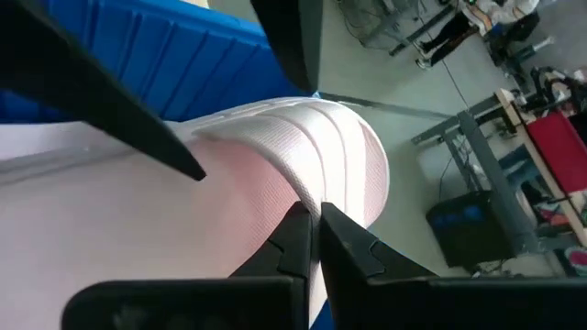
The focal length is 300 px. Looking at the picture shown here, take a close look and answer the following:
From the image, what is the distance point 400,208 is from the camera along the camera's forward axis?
2349mm

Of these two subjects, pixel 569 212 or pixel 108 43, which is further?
pixel 569 212

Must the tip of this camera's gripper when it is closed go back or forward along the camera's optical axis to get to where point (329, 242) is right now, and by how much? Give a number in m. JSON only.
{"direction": "back", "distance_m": 0.024}

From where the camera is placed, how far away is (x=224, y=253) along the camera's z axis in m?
0.160

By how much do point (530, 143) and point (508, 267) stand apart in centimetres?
129.3

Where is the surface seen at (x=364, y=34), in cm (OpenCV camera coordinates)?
(79.3, -140.9, 323.1)

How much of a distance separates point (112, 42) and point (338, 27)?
3.084 m

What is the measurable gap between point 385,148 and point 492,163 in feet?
2.977

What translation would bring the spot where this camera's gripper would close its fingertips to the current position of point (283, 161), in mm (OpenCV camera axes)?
(-13, -19, 3)

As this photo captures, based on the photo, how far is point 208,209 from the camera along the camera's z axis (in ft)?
0.523

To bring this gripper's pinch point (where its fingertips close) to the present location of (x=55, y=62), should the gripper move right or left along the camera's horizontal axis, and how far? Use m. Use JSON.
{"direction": "left", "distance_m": 0.070}

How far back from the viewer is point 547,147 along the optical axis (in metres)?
2.124

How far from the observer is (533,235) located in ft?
7.397

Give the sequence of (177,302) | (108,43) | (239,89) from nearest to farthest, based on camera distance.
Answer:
(177,302)
(108,43)
(239,89)

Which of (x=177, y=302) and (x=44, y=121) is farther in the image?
(x=44, y=121)

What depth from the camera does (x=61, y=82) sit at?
0.254 feet

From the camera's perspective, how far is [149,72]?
0.316 meters

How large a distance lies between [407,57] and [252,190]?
415.5cm

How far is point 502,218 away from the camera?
2.207 m

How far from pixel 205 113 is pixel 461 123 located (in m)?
2.857

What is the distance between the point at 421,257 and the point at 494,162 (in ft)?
3.457

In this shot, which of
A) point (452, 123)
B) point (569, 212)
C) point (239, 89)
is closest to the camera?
point (239, 89)

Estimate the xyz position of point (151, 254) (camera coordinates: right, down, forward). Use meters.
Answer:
(-0.077, 0.050, 0.163)

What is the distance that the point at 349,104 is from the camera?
2.512 meters

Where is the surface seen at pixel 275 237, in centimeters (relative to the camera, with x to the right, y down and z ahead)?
(-0.4, 1.9, 7.6)

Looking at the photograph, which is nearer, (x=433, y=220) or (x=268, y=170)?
(x=268, y=170)

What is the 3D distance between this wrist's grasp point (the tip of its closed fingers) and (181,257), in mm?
94
